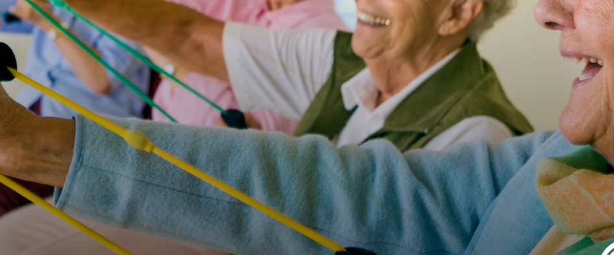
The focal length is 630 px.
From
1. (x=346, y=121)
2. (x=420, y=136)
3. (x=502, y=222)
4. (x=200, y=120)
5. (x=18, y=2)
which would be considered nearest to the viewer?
(x=502, y=222)

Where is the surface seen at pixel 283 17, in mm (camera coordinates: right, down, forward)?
(-65, -307, 1760)

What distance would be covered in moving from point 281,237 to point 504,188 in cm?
27

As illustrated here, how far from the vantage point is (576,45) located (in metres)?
0.61

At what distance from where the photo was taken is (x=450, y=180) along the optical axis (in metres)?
0.79

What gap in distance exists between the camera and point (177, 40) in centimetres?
139

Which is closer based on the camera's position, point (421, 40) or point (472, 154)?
point (472, 154)

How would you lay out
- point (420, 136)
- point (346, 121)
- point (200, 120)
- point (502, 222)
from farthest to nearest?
1. point (200, 120)
2. point (346, 121)
3. point (420, 136)
4. point (502, 222)

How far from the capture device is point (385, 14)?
122 cm

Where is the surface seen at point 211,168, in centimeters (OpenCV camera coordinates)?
(-11, 5, 71)

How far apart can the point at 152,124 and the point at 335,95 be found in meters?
0.64

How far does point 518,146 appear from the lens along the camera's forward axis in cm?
81

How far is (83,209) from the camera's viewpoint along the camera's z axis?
669 mm

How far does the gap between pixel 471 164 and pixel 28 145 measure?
50cm

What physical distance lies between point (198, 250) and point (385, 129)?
1.51 ft

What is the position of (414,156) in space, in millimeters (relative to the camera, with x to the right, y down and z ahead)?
(137, 38, 807)

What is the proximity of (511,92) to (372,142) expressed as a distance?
0.57 meters

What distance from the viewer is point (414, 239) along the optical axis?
2.54 ft

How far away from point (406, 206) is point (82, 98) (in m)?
1.31

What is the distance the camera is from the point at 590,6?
0.59m

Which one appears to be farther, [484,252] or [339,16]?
[339,16]

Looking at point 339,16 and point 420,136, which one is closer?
point 420,136

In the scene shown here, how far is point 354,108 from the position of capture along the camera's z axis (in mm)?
1268
